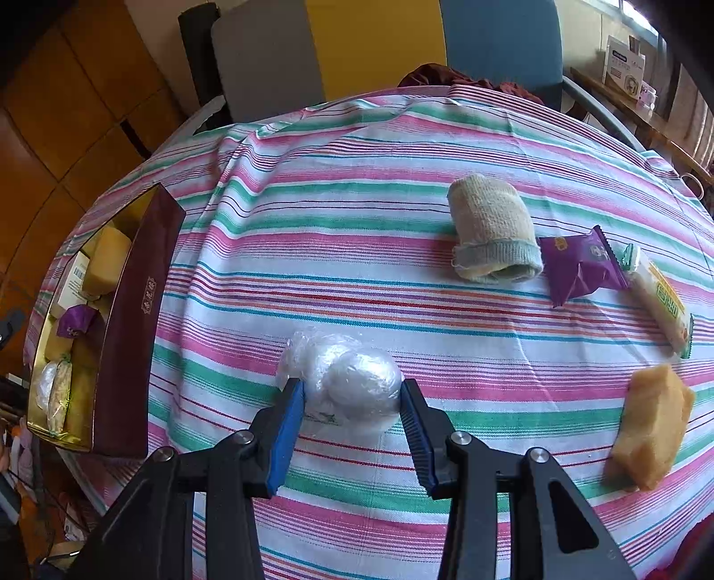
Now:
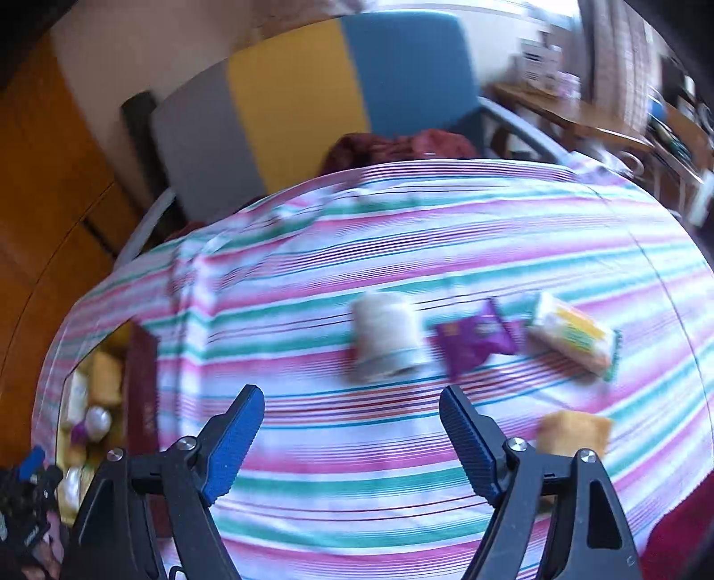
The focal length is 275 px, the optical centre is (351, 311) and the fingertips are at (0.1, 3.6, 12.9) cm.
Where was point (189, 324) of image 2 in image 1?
[228, 195]
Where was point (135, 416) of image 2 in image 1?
[132, 295]
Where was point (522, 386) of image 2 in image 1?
[618, 334]
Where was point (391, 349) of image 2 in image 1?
[506, 236]
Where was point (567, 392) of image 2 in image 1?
[652, 356]
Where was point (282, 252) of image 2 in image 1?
[356, 137]
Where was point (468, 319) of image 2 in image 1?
[579, 236]
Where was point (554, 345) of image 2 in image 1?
[646, 302]
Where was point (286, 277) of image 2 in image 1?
[360, 159]
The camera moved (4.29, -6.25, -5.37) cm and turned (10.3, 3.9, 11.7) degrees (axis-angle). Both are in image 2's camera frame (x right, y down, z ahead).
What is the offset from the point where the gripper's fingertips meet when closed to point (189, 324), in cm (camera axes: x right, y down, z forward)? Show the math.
Match in image 1: (228, 195)
Lens distortion: too large to triangulate
Estimated depth ≈ 29.7 cm
Right of the camera ≈ -19.9 cm
Down from the camera ≈ 1.6 cm
Offset = (right, down, depth) − fingertips = (-19.9, 1.6, 29.7) − (0.1, 3.6, 12.9) = (-20.0, -2.0, 16.8) cm
Between the fingers? no
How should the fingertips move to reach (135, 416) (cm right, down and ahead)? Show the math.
Match in image 1: (132, 295)
Lens distortion: too large to triangulate
Estimated depth ≈ 20.7 cm
Right of the camera ≈ -22.8 cm
Down from the camera ≈ 11.0 cm
Offset = (right, down, depth) − fingertips = (-22.8, 11.0, 20.7) − (0.1, 3.6, 12.9) = (-22.9, 7.4, 7.8) cm
Between the fingers? no
